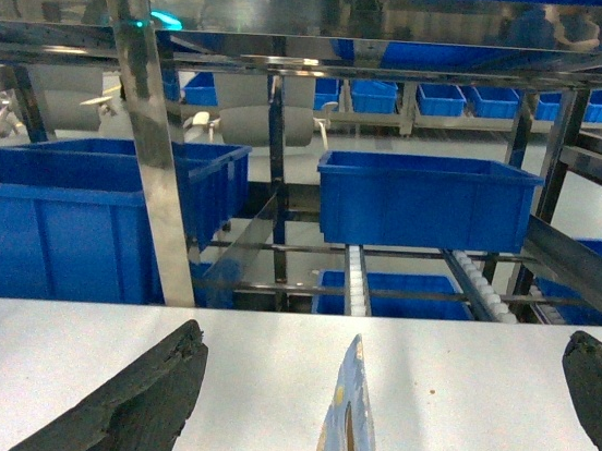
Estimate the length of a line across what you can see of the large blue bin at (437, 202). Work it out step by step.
Physical size ≈ 43.6 cm
Edge pixels: (321, 196), (529, 207)
Size in pixels = √((529 - 321)² + (207 - 196)²) = 208 px
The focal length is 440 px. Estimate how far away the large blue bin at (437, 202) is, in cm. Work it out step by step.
Distance from the camera = focal length × physical size / size in pixels = 440 × 43.6 / 208 = 92.2 cm
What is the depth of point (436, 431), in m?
0.395
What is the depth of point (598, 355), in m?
0.091
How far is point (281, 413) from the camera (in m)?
0.406
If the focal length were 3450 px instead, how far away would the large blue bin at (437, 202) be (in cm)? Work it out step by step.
Distance from the camera = focal length × physical size / size in pixels = 3450 × 43.6 / 208 = 723.2 cm
